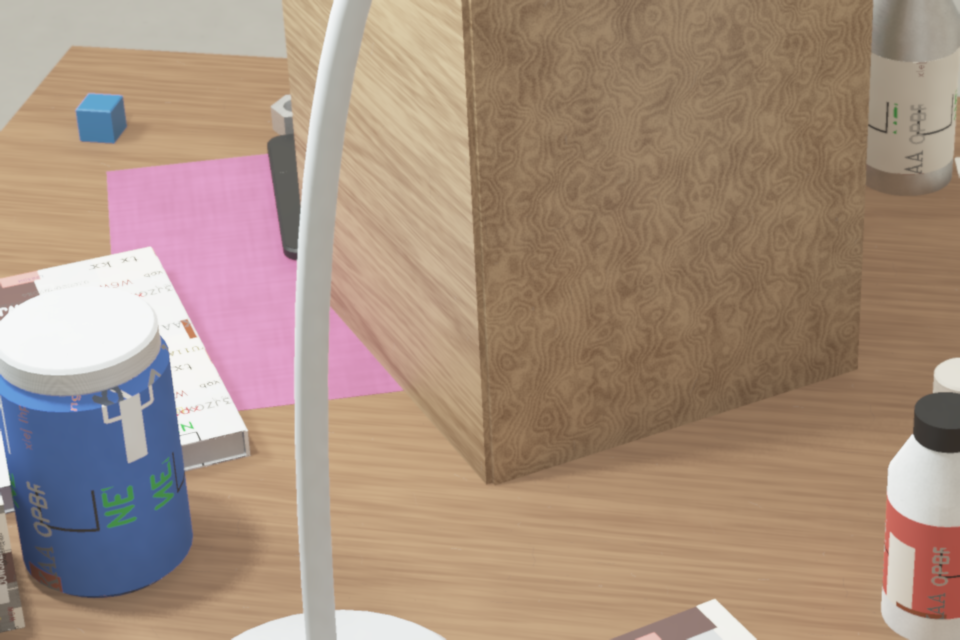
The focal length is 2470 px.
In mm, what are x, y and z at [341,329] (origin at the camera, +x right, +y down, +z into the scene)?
(-78, 5, 1399)

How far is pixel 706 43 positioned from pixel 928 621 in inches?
11.58

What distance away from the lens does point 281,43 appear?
12.962ft

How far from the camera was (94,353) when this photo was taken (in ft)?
3.731

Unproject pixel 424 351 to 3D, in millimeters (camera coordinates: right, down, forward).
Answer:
(-29, 16, 1294)

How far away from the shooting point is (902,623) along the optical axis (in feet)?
3.747

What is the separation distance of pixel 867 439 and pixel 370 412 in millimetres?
264

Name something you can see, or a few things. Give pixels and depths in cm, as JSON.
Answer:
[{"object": "jar", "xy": [93, 442], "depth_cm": 114.3}]

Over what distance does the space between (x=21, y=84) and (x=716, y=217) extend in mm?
2766

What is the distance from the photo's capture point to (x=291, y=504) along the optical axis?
1.256 m

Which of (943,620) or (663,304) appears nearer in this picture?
(943,620)

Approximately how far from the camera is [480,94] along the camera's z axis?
1148 mm

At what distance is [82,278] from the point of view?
1.427m

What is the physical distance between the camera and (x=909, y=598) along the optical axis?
1.132m

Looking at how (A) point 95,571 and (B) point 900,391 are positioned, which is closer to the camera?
(A) point 95,571

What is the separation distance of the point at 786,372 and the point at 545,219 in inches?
7.61

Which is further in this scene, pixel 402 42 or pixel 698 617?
pixel 402 42

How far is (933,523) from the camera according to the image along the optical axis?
110.4cm
